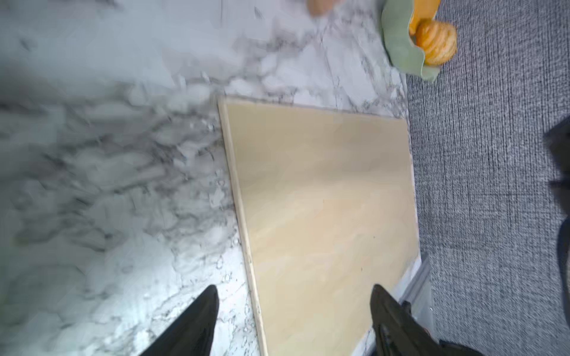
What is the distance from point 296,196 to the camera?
0.207 m

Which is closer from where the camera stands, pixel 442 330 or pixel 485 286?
pixel 485 286

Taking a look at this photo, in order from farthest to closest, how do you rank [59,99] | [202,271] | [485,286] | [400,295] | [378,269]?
[485,286]
[400,295]
[378,269]
[202,271]
[59,99]

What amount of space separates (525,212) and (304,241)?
54.4 cm

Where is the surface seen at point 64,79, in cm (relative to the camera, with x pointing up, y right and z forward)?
(4.7, -11.2, 9.8)

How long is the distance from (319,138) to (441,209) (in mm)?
493

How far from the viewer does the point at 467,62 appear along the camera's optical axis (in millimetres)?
463

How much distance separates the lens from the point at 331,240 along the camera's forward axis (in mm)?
248

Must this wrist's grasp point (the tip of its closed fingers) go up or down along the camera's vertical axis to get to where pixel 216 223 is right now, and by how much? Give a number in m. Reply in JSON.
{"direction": "up", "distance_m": 0.021}

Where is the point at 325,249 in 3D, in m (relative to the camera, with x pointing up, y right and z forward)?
(-0.076, 0.041, 0.239)

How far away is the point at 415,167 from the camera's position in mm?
569

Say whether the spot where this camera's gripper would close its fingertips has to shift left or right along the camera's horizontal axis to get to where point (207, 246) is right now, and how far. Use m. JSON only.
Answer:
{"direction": "left", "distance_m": 0.061}

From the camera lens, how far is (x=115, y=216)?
0.360 ft

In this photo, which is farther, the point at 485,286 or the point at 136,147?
the point at 485,286

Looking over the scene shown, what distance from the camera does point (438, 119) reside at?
514 mm

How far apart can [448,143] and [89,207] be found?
2.155ft

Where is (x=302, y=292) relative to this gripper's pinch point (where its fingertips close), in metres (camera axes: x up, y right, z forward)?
(-0.059, 0.012, 0.114)

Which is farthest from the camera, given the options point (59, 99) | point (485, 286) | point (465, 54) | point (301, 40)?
point (485, 286)

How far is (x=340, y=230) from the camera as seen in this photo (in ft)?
0.863

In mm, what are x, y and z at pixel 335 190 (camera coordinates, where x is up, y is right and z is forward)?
(-11, 58, 258)

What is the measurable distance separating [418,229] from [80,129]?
2.003ft

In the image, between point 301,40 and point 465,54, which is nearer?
point 301,40

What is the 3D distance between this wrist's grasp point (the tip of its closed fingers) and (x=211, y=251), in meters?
0.077

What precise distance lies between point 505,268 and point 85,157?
2.436ft

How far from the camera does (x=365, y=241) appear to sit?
0.310 metres

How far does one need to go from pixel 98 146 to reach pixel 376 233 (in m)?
0.354

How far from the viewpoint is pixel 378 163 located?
356 millimetres
